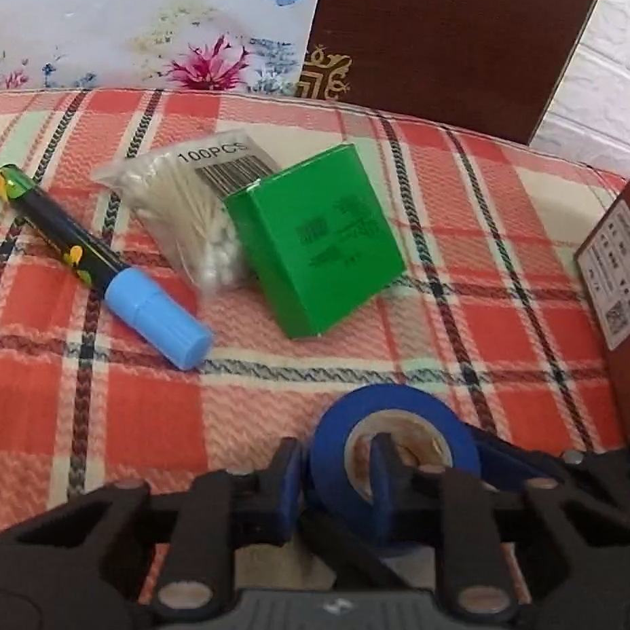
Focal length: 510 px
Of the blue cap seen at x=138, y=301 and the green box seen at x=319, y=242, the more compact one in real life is the blue cap.
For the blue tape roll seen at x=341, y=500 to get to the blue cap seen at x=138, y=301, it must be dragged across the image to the left.
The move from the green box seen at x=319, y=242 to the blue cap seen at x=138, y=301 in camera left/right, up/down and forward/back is 0.064 m left, 0.023 m down and 0.019 m back.
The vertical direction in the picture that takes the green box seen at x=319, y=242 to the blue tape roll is down.
